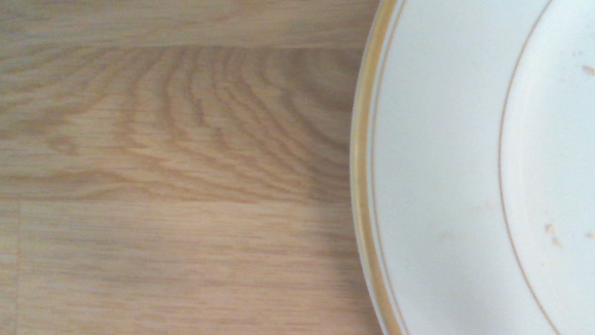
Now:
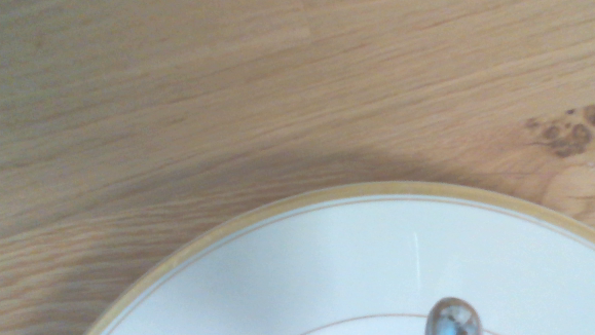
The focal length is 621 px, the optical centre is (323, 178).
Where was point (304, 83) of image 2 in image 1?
out of view
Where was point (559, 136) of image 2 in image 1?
out of view
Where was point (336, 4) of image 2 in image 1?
out of view
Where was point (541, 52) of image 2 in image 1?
out of view
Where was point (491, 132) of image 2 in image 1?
out of view
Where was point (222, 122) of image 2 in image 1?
out of view
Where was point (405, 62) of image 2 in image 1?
out of view
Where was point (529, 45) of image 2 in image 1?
out of view
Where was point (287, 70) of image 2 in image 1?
out of view
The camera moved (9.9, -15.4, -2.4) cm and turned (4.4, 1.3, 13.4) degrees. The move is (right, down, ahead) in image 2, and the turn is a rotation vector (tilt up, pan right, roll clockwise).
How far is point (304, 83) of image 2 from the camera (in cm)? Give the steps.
Same point in image 1: out of view, so can't triangulate
Depth by eye ~ 22.9 cm
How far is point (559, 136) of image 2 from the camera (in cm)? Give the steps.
Same point in image 1: out of view, so can't triangulate
Depth by eye ~ 23.3 cm
